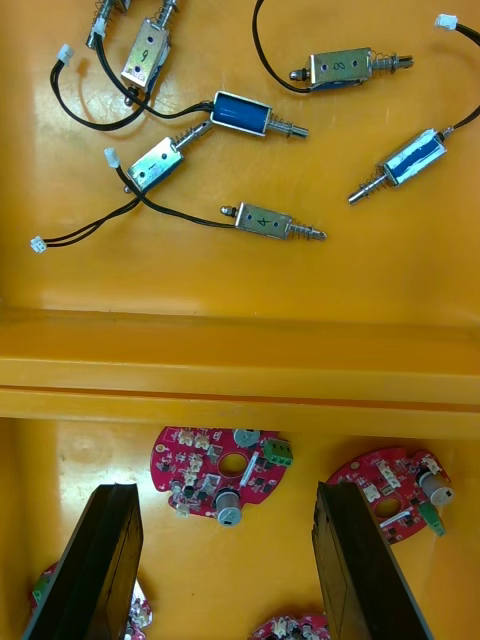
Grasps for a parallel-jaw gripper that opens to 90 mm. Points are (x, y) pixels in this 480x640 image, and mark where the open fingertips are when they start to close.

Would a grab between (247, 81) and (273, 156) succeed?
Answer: Yes

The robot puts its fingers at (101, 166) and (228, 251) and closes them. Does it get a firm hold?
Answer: No

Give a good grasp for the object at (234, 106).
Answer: [[162, 106], [196, 176]]

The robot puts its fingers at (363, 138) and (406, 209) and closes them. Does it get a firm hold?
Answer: Yes

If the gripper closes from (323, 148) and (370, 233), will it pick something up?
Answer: No

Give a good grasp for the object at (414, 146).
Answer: [[372, 142], [407, 199]]

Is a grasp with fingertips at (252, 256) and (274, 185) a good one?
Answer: Yes

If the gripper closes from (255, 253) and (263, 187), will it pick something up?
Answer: Yes

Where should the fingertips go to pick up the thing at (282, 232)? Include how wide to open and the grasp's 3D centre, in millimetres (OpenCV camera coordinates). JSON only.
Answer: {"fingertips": [[272, 256], [289, 194]], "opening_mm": 36, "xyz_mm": [29, -48, 225]}

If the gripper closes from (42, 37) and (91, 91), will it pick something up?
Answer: Yes

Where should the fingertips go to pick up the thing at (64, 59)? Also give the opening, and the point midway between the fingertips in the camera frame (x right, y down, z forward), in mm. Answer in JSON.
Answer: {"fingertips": [[33, 25], [99, 102]], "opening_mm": 48, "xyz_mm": [-87, -130, 206]}

